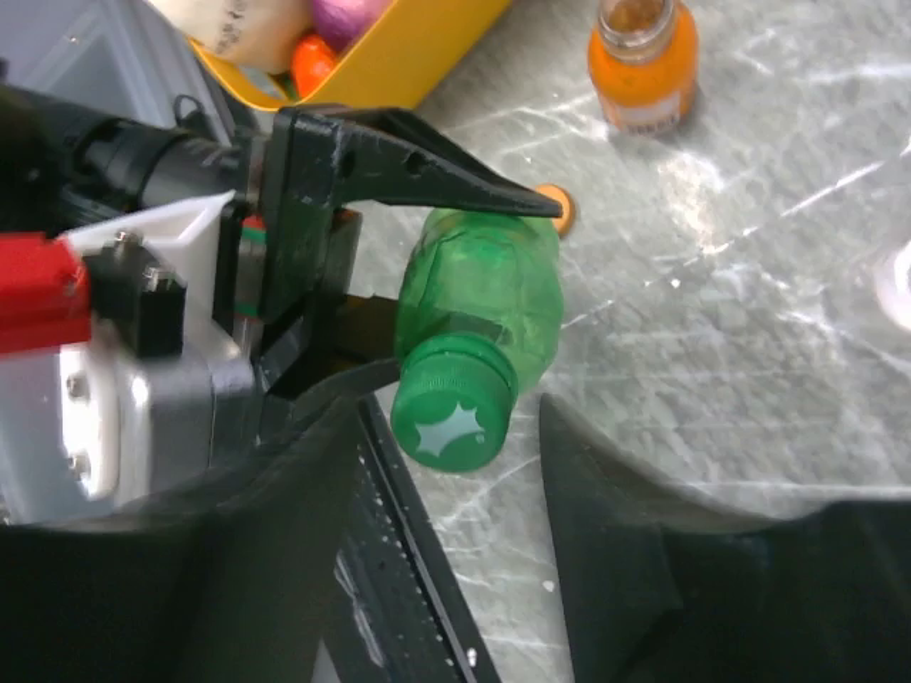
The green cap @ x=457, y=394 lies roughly 2.0 cm from the fingertips.
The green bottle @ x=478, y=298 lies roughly 3.5 cm from the fingertips.
